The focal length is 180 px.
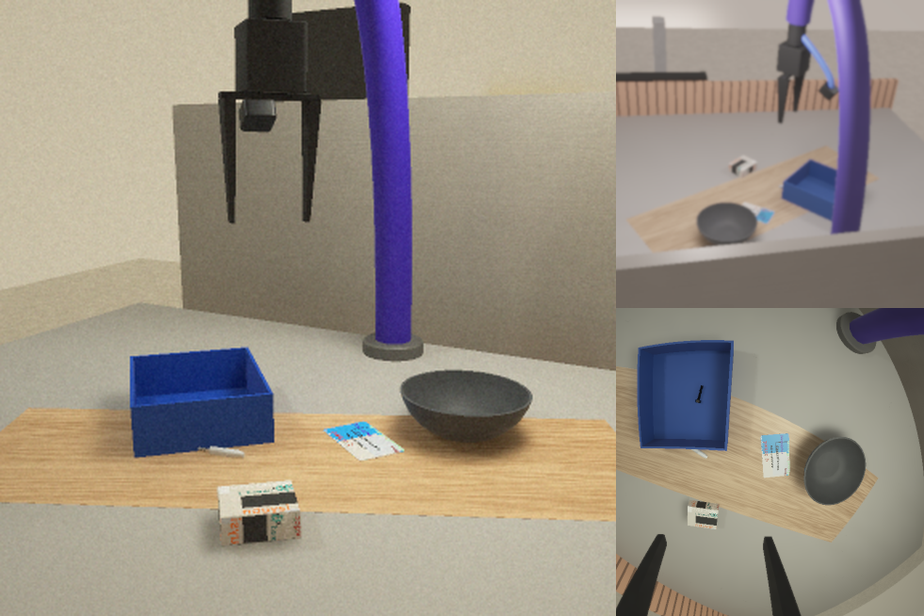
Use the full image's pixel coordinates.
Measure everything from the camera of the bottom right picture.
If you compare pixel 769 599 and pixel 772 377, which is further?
pixel 769 599

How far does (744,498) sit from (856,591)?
784mm

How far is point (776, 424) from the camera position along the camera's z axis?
0.332m

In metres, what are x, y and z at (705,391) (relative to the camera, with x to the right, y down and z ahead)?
(-0.103, -0.126, 0.286)

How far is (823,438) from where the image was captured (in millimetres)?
358

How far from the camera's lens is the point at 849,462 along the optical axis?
371 millimetres

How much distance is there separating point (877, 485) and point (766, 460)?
0.311m

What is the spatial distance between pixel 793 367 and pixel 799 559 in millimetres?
482

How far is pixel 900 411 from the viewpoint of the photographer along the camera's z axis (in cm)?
36.9

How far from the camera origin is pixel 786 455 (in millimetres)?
356

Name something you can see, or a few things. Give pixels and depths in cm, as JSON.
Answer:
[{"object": "plug", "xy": [700, 453], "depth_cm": 31.5}, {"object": "bowl", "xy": [834, 470], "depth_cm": 38.4}, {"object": "bolt", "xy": [699, 397], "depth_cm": 28.1}, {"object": "bin", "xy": [678, 392], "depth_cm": 27.5}, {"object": "box", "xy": [703, 514], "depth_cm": 34.1}, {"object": "card", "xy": [775, 455], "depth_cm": 35.2}]

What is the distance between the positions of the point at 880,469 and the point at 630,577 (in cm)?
78.8

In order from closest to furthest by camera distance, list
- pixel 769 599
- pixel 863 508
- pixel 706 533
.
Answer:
1. pixel 706 533
2. pixel 863 508
3. pixel 769 599

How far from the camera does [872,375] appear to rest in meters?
0.329

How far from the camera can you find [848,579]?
0.588 meters

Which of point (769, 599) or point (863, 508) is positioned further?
point (769, 599)

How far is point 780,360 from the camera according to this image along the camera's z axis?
11.56 inches

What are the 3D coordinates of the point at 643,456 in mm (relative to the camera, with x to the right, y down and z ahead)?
(-248, -20, 300)
